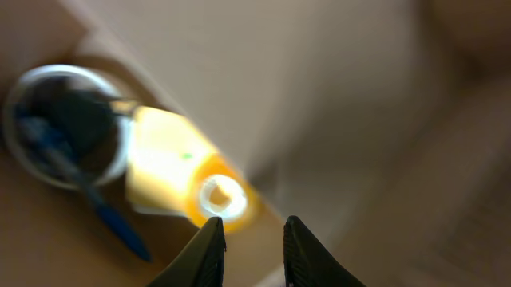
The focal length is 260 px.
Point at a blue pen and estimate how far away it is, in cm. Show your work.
Position in the image: (34, 126)
Endpoints: (26, 117), (138, 256)
Apparent size = sqrt((138 - 26)^2 + (256 - 117)^2) = 179 px
Actual size ≈ 13.5 cm
Depth = focal length * actual size / apparent size = 260 * 13.5 / 179 = 19.6 cm
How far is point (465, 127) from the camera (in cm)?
20.7
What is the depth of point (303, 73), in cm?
19.9
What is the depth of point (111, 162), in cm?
19.8
